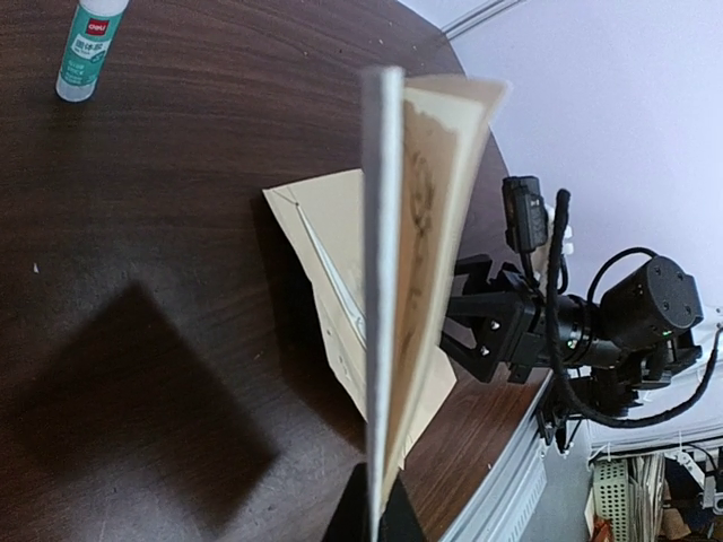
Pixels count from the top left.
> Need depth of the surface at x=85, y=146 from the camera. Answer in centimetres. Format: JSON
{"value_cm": 15.4}
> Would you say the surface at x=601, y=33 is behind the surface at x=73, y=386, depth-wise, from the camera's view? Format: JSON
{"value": true}
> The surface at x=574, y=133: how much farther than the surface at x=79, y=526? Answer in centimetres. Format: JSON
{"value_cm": 53.4}
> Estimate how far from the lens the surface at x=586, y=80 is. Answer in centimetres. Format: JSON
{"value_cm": 60.0}
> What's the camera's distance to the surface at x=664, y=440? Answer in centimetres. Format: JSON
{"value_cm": 60.5}
